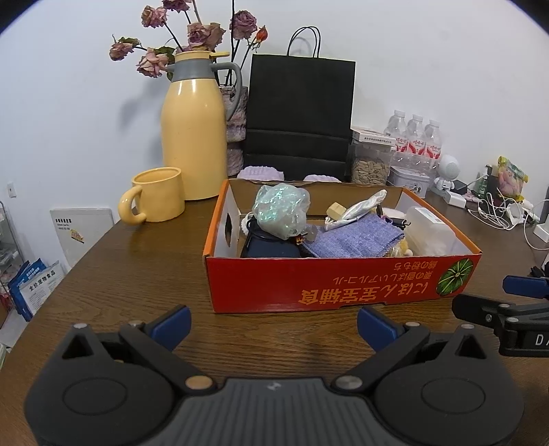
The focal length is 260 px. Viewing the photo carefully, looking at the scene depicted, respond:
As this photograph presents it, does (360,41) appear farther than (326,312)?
Yes

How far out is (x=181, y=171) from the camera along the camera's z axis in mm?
464

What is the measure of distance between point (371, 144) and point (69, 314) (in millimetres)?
669

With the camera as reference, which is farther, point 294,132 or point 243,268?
point 294,132

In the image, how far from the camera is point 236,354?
21.5cm

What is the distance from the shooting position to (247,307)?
249mm

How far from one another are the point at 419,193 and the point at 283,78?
46.3cm

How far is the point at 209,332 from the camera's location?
0.768 ft

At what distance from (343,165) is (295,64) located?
0.281m

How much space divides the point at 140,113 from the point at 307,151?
0.550 meters

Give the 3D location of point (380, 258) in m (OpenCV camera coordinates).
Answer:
(0.099, 0.010, 0.227)

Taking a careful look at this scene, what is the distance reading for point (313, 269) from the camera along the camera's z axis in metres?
0.226

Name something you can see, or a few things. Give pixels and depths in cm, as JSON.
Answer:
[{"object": "yellow thermos", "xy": [194, 137], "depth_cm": 43.9}, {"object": "dark blue case", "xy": [271, 249], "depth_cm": 28.9}, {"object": "purple knit pouch", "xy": [353, 238], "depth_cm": 29.0}, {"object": "red cardboard box", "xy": [343, 281], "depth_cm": 23.8}, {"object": "yellow mug", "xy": [156, 196], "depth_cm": 39.5}, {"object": "white plastic container", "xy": [429, 233], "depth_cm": 29.5}]

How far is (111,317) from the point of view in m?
0.234

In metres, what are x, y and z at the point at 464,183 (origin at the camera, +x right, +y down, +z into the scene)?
(0.668, -0.229, 0.698)

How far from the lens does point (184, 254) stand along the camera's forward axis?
34.4 centimetres

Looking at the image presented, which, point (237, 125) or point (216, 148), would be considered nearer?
point (216, 148)

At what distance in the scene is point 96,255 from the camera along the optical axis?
0.329m
